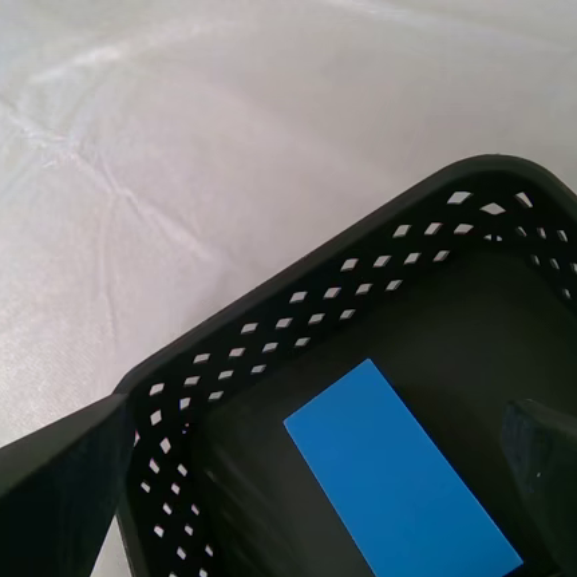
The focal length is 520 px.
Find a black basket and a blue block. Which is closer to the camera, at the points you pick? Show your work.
Black basket: at (487, 208), depth ≈ 19.8 cm
Blue block: at (431, 545), depth ≈ 16.9 cm
Compare the depths: 16.9 < 19.8
Closer: blue block
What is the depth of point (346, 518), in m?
0.182
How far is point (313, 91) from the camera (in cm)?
30.8
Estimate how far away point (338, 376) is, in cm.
23.3
